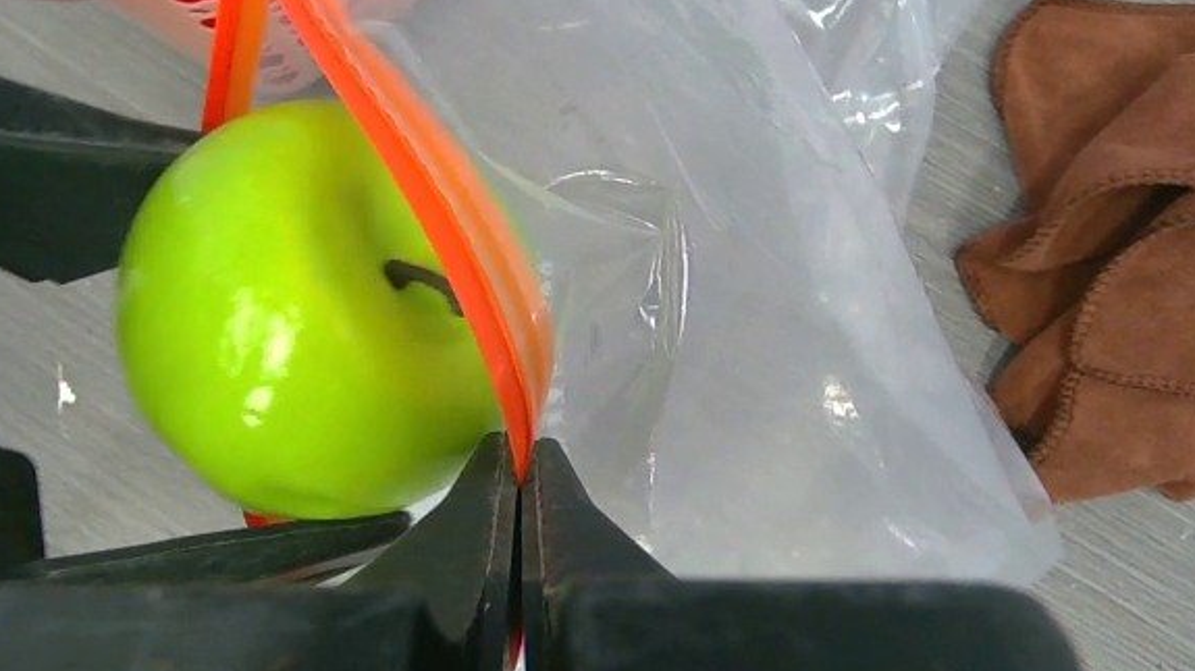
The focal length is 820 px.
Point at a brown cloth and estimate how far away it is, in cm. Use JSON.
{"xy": [1094, 281], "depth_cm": 31.2}
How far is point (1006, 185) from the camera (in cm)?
36.0
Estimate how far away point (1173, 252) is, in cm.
30.0
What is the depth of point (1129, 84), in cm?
35.1
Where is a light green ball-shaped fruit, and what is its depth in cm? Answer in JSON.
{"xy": [323, 391], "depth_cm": 12.7}
